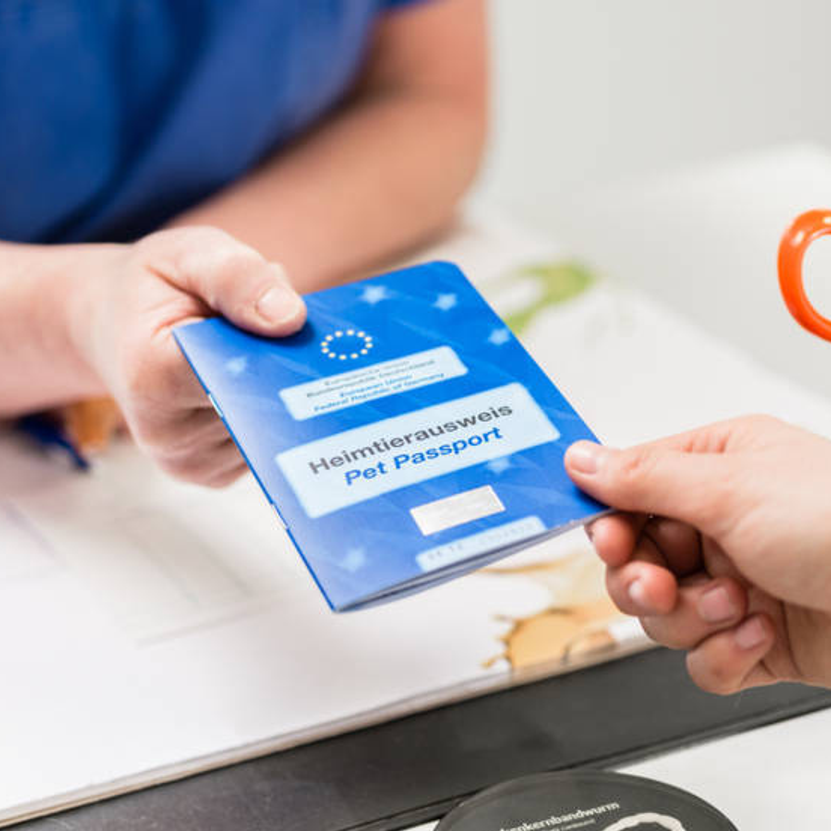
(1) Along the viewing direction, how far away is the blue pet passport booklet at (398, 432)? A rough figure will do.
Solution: Roughly 810 mm.
